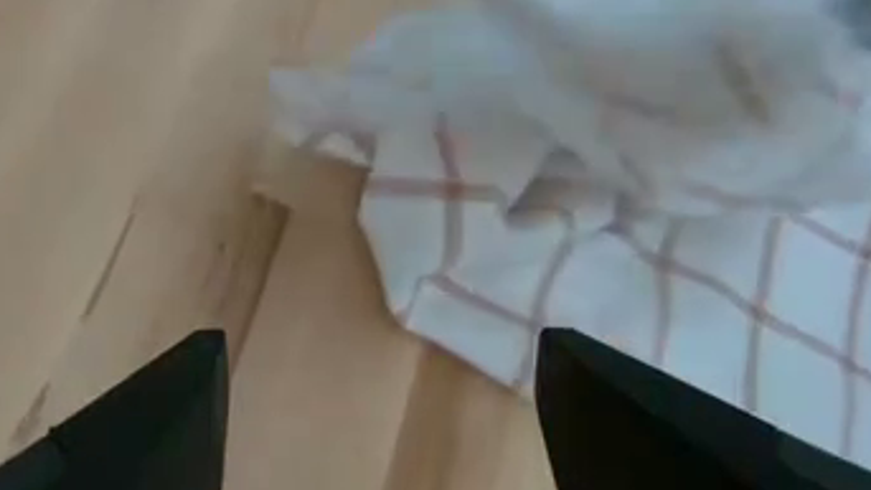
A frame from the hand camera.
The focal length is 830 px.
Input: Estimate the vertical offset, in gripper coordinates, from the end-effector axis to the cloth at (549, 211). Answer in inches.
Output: You'd move 2.4 inches down.
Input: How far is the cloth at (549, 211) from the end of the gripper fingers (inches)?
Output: The gap is 10.7 inches.
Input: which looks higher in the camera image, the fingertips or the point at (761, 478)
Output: In the camera image, the fingertips appear higher than the point at (761, 478).
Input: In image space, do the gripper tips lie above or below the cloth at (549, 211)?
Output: The gripper tips appear below the cloth at (549, 211) in the picture.
